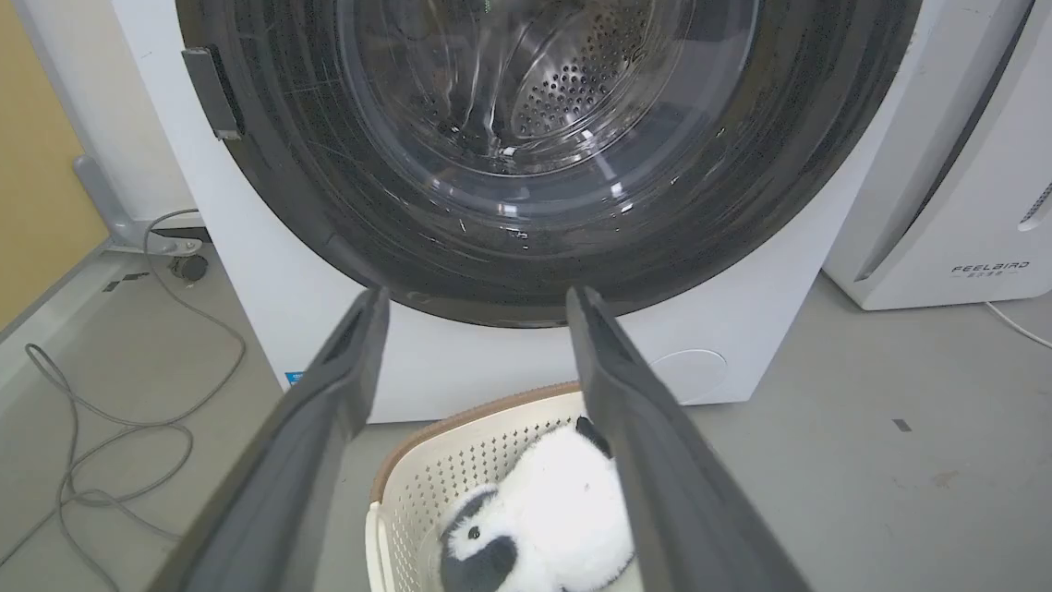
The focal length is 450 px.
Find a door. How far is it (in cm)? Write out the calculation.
Position in the image: (288, 183)
Edges: (224, 141), (858, 141)
Apparent size = 858 - 224 = 634 px
Physical size ≈ 47.4 cm
Depth = focal length × physical size / apparent size = 450 × 47.4 / 634 = 33.6 cm
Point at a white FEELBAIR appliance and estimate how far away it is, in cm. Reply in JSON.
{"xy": [962, 183], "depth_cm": 58.3}
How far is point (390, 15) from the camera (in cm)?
33.9
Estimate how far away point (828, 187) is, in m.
0.402
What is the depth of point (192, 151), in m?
0.360
